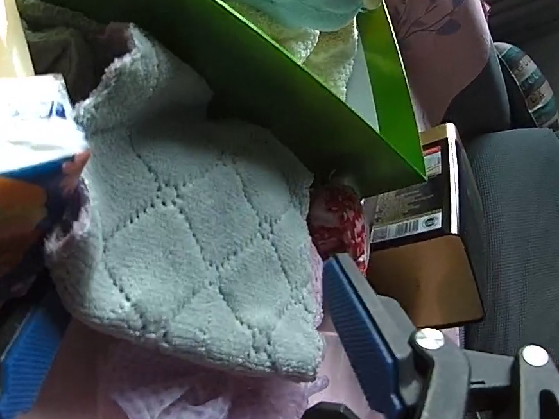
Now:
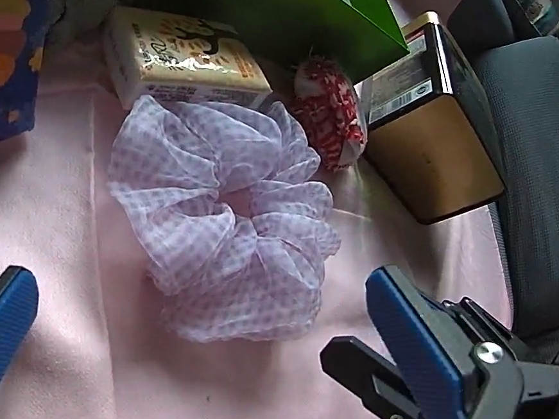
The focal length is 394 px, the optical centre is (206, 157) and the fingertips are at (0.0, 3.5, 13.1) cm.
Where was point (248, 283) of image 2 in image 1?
out of view
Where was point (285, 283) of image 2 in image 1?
out of view
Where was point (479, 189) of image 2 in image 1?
[461, 312]
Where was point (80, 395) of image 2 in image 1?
out of view
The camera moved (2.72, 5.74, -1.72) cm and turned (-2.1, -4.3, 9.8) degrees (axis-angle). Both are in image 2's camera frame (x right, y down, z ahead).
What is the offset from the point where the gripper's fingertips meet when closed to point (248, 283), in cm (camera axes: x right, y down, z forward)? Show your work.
Match in image 1: out of view, so can't triangulate
Estimated depth ≈ 14.4 cm
Right of the camera ≈ 1.6 cm
Down from the camera ≈ 4.8 cm
From the fingertips = (right, down, depth) - fingertips = (1.6, 4.8, 14.4) - (0.0, 3.5, 13.1) = (1.6, 1.3, 1.3) cm
Between the fingers? maybe
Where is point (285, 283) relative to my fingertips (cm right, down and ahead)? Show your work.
Match in image 1: out of view, so can't triangulate
Estimated depth ≈ 14.2 cm
Right of the camera ≈ 3.0 cm
Down from the camera ≈ 4.8 cm
From the fingertips = (right, down, depth) - fingertips = (3.0, 4.8, 14.2) - (0.0, 3.5, 13.1) = (3.0, 1.3, 1.1) cm
Between the fingers? maybe
